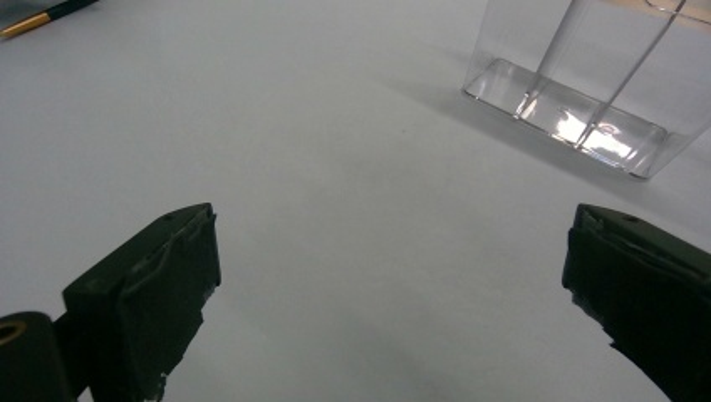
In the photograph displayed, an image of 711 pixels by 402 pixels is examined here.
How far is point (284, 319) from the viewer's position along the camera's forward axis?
0.165m

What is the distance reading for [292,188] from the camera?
0.207 m

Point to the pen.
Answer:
(41, 15)

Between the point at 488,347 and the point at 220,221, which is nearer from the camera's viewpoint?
the point at 488,347

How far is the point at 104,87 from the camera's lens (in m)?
0.253

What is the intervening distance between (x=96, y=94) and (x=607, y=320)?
0.999ft

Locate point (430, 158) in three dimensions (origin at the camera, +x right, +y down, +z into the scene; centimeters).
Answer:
(4.6, -2.6, 22.2)

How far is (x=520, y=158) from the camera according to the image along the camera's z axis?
22.4 cm

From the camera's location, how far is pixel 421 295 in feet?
0.566

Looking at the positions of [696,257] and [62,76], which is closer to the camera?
[696,257]

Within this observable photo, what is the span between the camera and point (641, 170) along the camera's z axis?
214 mm

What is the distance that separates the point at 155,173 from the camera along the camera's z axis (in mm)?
211

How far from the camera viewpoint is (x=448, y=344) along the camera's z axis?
0.524 feet

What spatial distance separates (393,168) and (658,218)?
0.490 ft

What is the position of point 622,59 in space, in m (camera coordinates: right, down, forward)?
(0.138, -0.073, 0.186)

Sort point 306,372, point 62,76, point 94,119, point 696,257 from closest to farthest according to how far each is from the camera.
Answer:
point 696,257
point 306,372
point 94,119
point 62,76

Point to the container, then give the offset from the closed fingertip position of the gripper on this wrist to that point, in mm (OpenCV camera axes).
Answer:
[577,92], offset (119, -69, 96)

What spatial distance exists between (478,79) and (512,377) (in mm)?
180

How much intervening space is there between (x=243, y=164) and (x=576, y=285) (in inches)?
7.12
